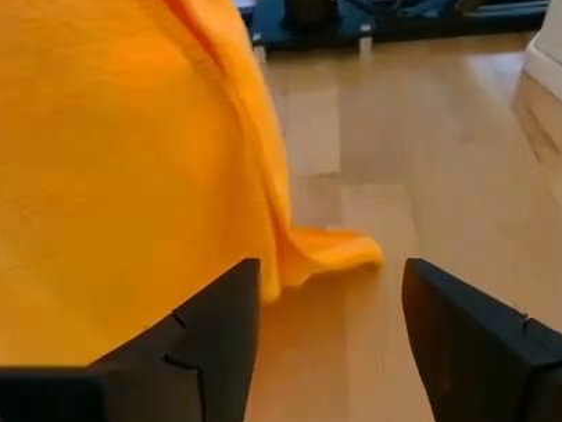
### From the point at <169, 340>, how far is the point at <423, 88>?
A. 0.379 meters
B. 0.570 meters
A

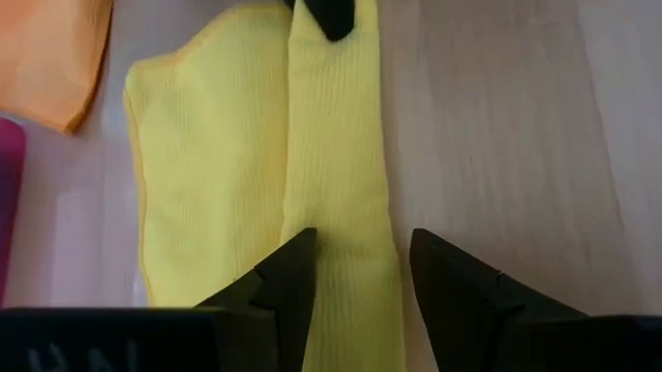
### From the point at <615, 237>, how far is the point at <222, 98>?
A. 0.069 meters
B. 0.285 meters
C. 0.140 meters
C

